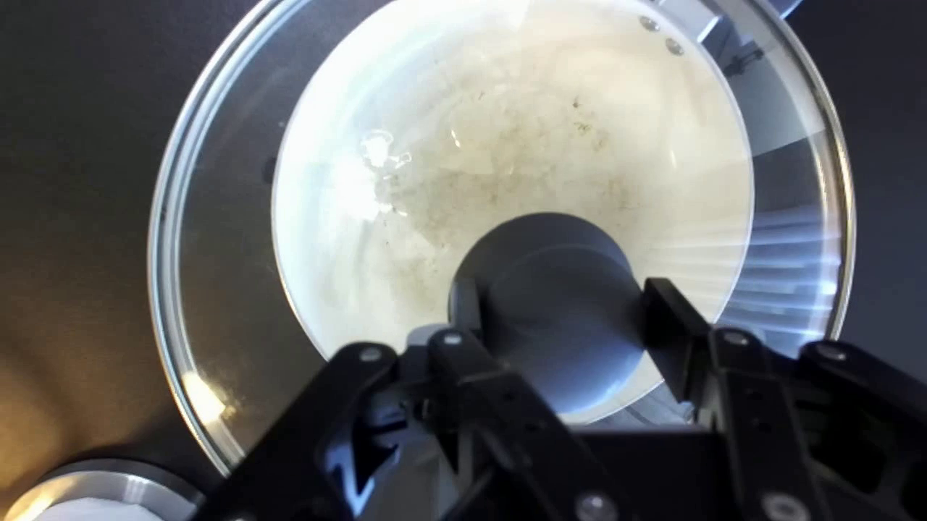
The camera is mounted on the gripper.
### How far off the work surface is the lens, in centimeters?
35.3 centimetres

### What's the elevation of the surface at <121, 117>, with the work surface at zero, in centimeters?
0.0 centimetres

